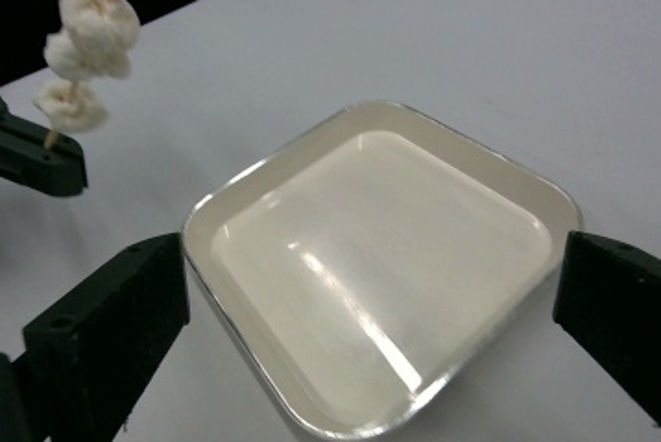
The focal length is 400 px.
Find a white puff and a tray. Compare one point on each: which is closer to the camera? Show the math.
White puff: at (65, 100), depth ~ 15.1 cm
Tray: at (375, 243), depth ~ 19.9 cm
Compare the depths: 15.1 < 19.9
Closer to the camera: white puff
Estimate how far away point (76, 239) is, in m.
0.244
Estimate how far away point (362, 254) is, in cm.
19.6
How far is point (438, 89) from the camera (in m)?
0.274
